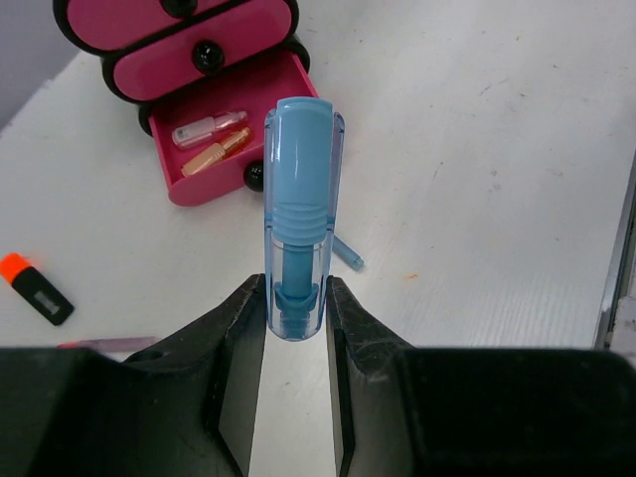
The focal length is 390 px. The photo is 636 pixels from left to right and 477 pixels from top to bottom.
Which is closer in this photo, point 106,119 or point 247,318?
point 247,318

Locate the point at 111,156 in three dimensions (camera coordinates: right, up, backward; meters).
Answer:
(-0.238, 0.103, -0.464)

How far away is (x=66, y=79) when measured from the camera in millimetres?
546

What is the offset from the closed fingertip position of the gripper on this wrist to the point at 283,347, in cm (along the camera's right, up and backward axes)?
(-1.7, -7.3, -18.2)

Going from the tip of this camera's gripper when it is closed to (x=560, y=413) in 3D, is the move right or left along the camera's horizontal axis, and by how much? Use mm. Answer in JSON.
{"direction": "right", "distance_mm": 25}

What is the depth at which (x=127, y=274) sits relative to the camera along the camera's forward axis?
39.0 cm

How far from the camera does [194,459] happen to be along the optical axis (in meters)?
0.066

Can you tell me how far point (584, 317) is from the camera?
0.980 ft

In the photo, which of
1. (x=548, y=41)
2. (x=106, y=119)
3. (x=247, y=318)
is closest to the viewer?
(x=247, y=318)

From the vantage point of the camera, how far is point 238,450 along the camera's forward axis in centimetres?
8.8

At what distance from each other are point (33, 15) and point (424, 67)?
0.538 m

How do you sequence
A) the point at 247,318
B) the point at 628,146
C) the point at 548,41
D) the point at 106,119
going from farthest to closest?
the point at 106,119 → the point at 548,41 → the point at 628,146 → the point at 247,318

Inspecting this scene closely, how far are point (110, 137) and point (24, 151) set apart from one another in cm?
12.5

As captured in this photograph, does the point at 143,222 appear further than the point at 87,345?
Yes

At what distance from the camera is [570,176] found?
349mm

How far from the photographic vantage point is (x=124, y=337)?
36.2cm

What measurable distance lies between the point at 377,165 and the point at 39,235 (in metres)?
0.380

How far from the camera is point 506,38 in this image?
1.417ft

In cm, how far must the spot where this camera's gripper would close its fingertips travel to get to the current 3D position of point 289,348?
19.5

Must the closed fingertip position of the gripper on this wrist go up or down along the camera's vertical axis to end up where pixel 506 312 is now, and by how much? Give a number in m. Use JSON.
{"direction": "down", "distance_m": 0.040}

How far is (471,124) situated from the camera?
391mm

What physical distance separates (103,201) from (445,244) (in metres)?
0.368

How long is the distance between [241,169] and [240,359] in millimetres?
314

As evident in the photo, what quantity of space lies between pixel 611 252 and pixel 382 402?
1.179ft

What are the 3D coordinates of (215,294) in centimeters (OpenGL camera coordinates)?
(-8.9, -4.9, -36.4)

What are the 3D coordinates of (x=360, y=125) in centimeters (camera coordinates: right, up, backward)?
(5.3, 12.4, -41.7)

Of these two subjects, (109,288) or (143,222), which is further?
(143,222)
